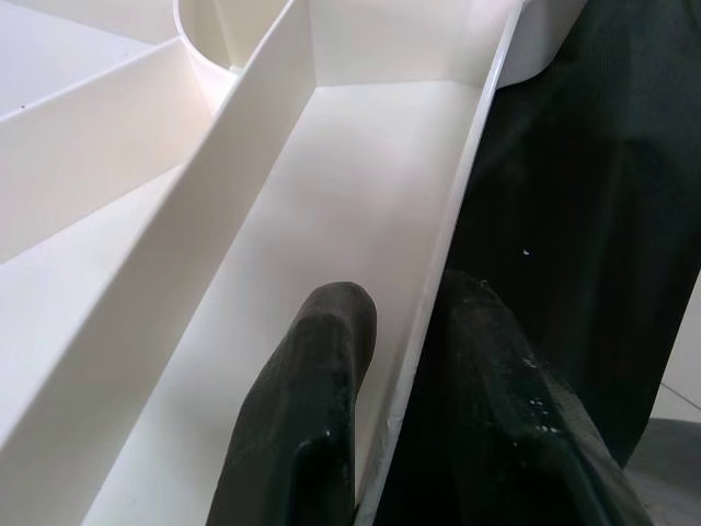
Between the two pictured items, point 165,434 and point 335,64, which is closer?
point 165,434

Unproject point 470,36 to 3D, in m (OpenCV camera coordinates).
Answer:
(0.041, -0.080, 0.158)

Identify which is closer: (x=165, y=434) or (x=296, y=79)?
(x=165, y=434)

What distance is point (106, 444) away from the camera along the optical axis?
0.107m

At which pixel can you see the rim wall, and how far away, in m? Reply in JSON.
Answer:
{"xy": [460, 185], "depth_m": 0.092}

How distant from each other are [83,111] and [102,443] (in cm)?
9.7

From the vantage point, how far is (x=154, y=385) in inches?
4.74

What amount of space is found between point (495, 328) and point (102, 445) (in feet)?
0.310

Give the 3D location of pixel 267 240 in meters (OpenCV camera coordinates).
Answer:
(-0.028, -0.007, 0.145)

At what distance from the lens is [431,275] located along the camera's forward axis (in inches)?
3.23

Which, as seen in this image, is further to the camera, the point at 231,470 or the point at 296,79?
the point at 296,79

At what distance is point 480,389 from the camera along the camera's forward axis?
6.3 centimetres

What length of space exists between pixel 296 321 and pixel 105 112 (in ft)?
0.356

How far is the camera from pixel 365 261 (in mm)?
140

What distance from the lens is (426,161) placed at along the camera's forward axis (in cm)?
16.0

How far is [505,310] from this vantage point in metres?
0.076

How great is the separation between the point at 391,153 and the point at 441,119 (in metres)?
0.025

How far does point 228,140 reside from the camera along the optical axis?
129 millimetres
